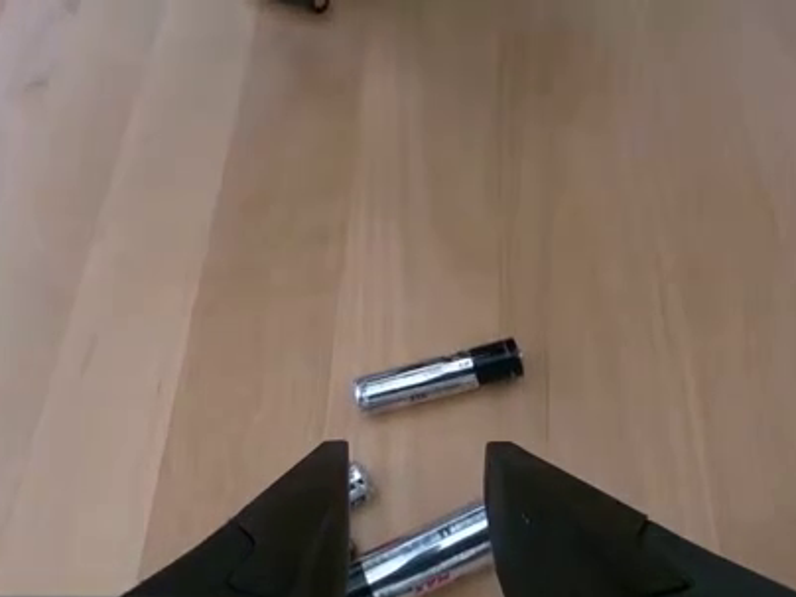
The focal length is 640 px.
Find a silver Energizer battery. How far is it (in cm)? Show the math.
Position in the image: (410, 568)
Endpoints: (400, 539), (425, 593)
Apparent size = sqrt((425 - 400)**2 + (593 - 539)**2) = 60 px
Physical size ~ 1.3 cm
Depth = focal length * physical size / apparent size = 640 * 1.3 / 60 = 13.9 cm
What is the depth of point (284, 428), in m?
0.173
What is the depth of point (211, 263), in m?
0.204
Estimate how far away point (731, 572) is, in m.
0.063
